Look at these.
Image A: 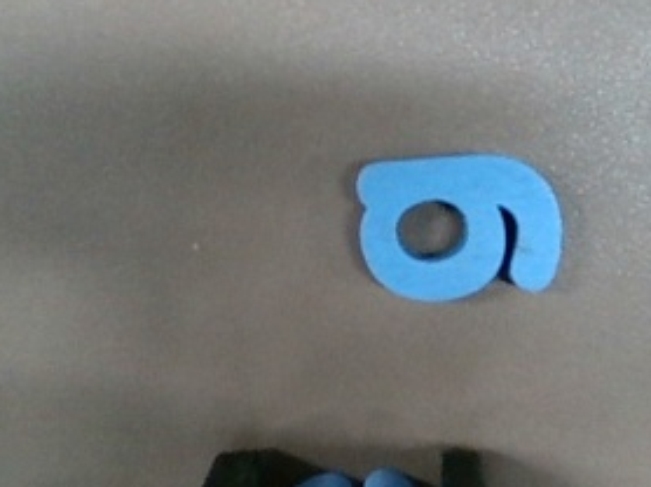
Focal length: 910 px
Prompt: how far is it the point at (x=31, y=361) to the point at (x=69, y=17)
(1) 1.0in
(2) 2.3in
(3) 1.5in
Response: (2) 2.3in

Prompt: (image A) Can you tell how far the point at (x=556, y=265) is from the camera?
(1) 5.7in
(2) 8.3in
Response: (1) 5.7in

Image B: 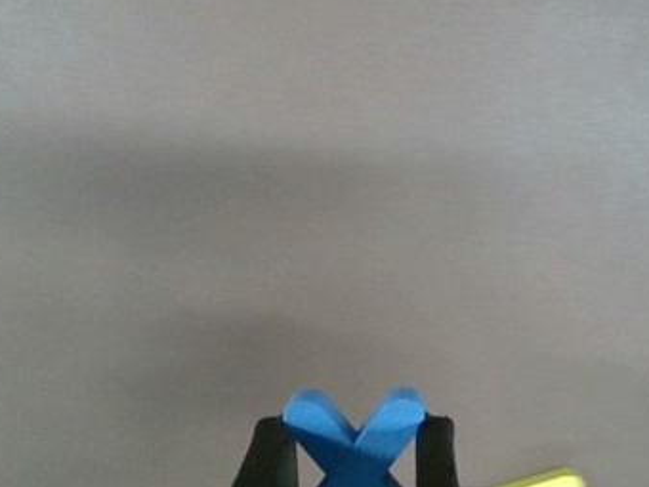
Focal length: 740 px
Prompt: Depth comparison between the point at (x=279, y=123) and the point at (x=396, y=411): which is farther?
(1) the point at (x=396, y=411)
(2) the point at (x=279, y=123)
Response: (2) the point at (x=279, y=123)

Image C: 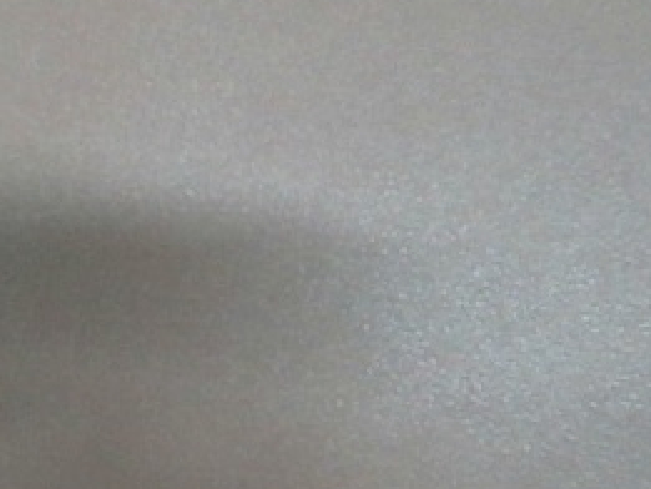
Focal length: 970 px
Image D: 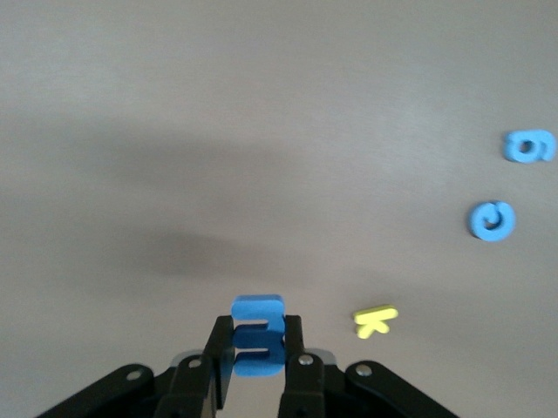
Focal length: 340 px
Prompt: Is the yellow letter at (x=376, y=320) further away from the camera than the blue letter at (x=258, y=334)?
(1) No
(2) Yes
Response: (2) Yes

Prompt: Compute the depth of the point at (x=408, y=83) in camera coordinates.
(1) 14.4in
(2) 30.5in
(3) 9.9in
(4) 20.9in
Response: (3) 9.9in

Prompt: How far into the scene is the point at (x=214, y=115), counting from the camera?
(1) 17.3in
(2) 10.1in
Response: (2) 10.1in

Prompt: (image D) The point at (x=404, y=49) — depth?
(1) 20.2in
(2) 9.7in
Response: (2) 9.7in

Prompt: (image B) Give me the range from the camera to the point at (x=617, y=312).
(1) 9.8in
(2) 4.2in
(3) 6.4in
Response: (1) 9.8in

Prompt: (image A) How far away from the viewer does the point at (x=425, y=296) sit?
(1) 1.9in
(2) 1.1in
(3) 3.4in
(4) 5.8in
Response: (4) 5.8in

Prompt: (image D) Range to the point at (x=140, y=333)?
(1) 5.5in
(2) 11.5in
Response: (2) 11.5in

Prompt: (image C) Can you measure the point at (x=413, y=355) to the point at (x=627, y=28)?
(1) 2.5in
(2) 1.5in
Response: (1) 2.5in

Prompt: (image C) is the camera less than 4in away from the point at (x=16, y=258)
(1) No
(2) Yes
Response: (1) No

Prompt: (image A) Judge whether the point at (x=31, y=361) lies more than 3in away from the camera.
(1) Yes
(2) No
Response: (1) Yes

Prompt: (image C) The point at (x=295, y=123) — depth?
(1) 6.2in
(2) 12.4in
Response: (1) 6.2in

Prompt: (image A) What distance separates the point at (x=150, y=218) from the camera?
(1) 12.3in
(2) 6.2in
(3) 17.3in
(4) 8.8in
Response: (2) 6.2in

